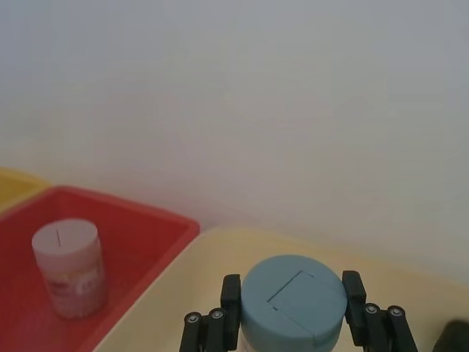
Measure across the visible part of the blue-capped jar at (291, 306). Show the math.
Actual span ≈ 4.6 cm
Opposite edges: (241, 306), (346, 306)
Apparent span = 346 - 241 = 105 px
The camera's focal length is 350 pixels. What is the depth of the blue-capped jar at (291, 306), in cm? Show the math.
Distance from the camera = focal length * actual span / apparent span = 350 * 4.6 / 105 = 15.3 cm
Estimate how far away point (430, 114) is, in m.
0.31
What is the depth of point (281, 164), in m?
0.39
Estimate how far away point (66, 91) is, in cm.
44.3
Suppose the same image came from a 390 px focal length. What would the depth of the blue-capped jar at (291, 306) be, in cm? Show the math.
Distance from the camera = focal length * actual span / apparent span = 390 * 4.6 / 105 = 17.1 cm
